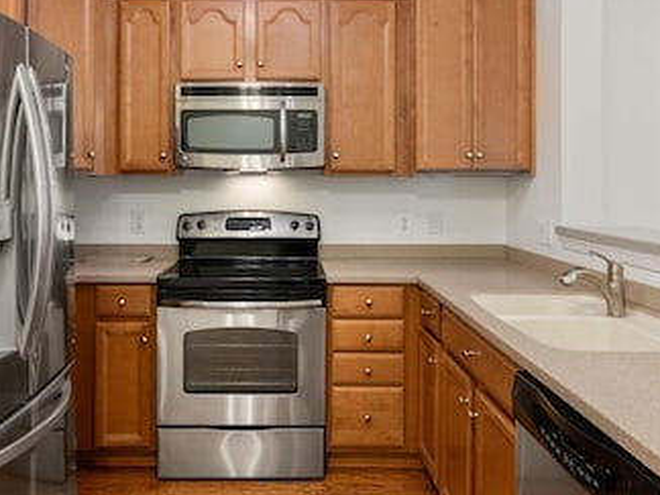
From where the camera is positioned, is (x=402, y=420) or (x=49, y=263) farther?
(x=402, y=420)

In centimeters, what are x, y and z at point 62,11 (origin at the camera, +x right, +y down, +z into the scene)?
(-121, -107, 277)

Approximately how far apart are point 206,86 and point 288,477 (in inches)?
71.4

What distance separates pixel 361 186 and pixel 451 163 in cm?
56

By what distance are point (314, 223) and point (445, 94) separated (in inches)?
36.0

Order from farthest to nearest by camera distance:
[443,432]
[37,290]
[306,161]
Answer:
[306,161] > [443,432] > [37,290]

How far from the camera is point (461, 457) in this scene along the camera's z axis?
2.32 m

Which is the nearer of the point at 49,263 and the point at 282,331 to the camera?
the point at 49,263

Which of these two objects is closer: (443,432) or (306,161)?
(443,432)

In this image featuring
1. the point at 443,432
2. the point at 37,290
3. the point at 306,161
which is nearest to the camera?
the point at 37,290

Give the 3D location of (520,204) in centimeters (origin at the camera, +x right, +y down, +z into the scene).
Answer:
(95, -22, 329)

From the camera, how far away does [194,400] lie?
9.45 ft

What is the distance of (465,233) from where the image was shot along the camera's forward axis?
3.50 meters

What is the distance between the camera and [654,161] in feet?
10.7

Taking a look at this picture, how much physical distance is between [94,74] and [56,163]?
1.27 m

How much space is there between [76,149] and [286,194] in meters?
1.09

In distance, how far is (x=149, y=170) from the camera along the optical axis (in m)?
3.09

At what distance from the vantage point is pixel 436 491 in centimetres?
282

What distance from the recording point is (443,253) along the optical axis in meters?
3.49

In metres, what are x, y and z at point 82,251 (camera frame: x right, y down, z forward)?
(-1.32, 0.02, 3.38)

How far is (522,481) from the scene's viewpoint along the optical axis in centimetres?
170

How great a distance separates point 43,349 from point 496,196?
2465 mm

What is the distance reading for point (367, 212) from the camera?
136 inches
